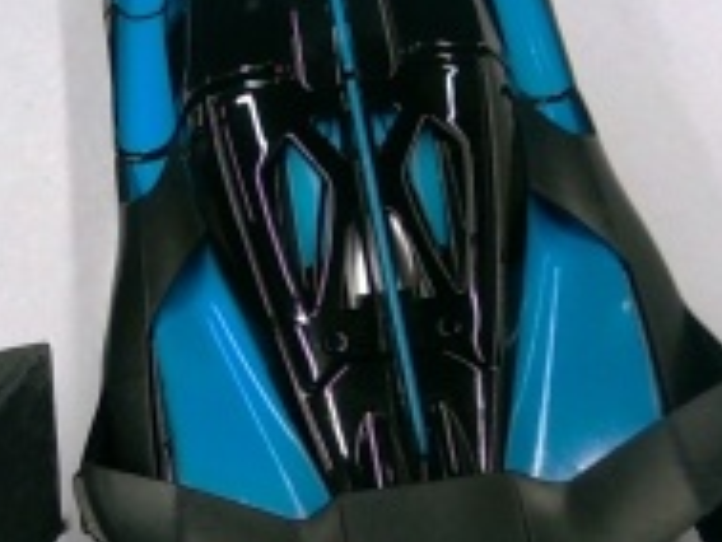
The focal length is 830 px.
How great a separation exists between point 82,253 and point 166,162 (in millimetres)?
46

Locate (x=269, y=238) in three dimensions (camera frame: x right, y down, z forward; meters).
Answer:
(-0.009, -0.003, 0.084)

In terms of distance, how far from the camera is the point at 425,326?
81 mm

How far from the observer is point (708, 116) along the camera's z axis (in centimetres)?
14.0

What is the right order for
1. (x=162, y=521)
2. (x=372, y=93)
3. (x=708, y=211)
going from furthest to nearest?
(x=708, y=211), (x=372, y=93), (x=162, y=521)

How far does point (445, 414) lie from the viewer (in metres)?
0.077

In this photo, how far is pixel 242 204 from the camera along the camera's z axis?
8.6 cm

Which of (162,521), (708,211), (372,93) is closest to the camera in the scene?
(162,521)

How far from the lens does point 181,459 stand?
0.075 m

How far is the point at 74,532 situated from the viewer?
10.8 cm

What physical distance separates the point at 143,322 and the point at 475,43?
0.047 meters

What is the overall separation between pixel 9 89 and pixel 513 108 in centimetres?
9.6

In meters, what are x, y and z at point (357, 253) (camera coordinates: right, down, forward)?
(-0.001, -0.002, 0.083)

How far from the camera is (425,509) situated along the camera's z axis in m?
0.069

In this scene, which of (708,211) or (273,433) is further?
(708,211)

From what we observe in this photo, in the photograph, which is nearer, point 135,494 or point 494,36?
point 135,494

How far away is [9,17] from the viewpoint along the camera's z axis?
153 mm

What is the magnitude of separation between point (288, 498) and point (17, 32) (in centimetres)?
11.6

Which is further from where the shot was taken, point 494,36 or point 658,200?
point 658,200

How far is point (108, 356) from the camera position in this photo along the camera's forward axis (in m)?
0.082

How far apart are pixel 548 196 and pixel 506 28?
2.3 cm

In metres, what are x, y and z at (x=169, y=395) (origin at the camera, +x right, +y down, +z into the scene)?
(-0.019, 0.012, 0.078)
